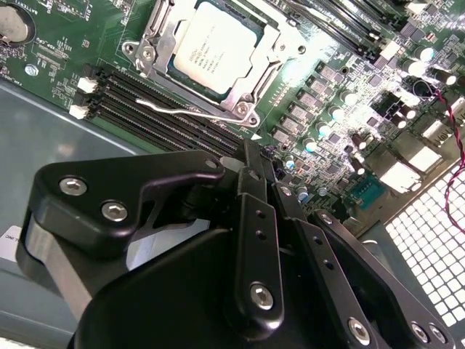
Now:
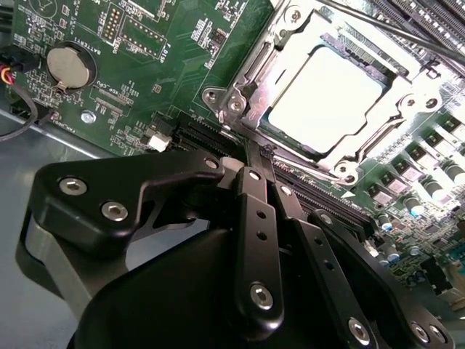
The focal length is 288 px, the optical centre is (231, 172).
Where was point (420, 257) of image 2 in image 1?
[329, 198]
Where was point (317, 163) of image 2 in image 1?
[221, 105]
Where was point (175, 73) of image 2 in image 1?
[98, 30]
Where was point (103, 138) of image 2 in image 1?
[46, 90]
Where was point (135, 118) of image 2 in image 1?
[71, 70]
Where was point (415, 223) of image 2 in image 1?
[318, 164]
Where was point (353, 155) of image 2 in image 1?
[249, 97]
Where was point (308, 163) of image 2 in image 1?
[213, 105]
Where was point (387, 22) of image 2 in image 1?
out of view
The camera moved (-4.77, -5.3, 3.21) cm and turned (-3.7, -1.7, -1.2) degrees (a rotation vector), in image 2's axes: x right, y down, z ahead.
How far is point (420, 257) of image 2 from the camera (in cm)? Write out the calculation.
Match in image 1: (329, 198)
Lens distortion: small
With the camera's turn undone = (329, 198) rotated by (3.7, 1.7, 1.2) degrees = (338, 182)
Shift in x = 338 - 420 = -82 px
Pixels from centre = 338 - 231 = 107 px
Depth = (focal length * move right - pixels from centre * move ahead) / shift = (288 * (-4.77) - 107 * 3.21) / (-82) = (-1373.76 - 343.47) / (-82) = -1717.23 / (-82) = 20.9 cm
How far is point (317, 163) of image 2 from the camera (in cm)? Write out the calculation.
Match in image 1: (221, 105)
Lens distortion: small
With the camera's turn undone = (221, 105) rotated by (3.7, 1.7, 1.2) degrees = (231, 85)
Shift in x = 231 - 317 = -86 px
Pixels from centre = 231 - 231 = 0 px
Depth = (focal length * move right - pixels from centre * move ahead) / shift = (288 * (-4.77) - 0 * 3.21) / (-86) = (-1373.76 - 0) / (-86) = -1373.76 / (-86) = 16.0 cm
